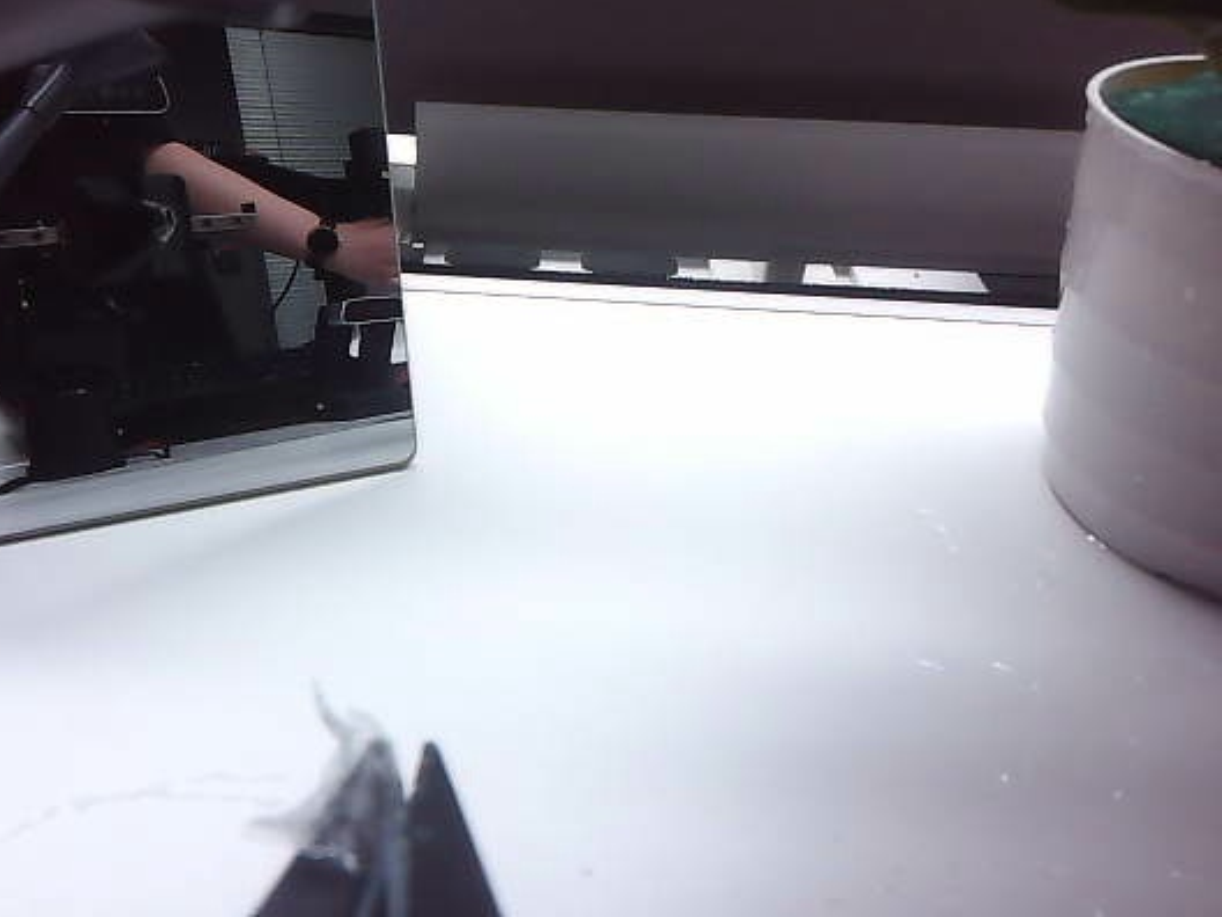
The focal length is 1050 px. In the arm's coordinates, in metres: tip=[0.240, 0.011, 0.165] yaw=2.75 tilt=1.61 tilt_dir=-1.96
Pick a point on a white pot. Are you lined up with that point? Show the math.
White pot: pixel (1142, 339)
Going straight down, the gripper lands: below the picture
Error right in the picture: about 0.192 m
Error up in the picture: about 0.211 m
Picture right, in the arm's axes = (cos(yaw), sin(yaw)) = (cos(2.75), sin(2.75)) = (-0.924, 0.382)
Picture up, in the arm's axes = (-sin(yaw), cos(yaw)) = (-0.382, -0.924)
Move = error right * picture right + error up * picture up = 0.192 * (-0.924, 0.382) + 0.211 * (-0.382, -0.924) = (-0.258, -0.122) m
New position = tip + move = (0.240, 0.011) + (-0.258, -0.122) = (-0.018, -0.111) m
Length of the move = sqrt((-0.258)^2 + (-0.122)^2) = 0.285 m
Lined up (within 0.02 m)? 0.285 >= 0.02, so no
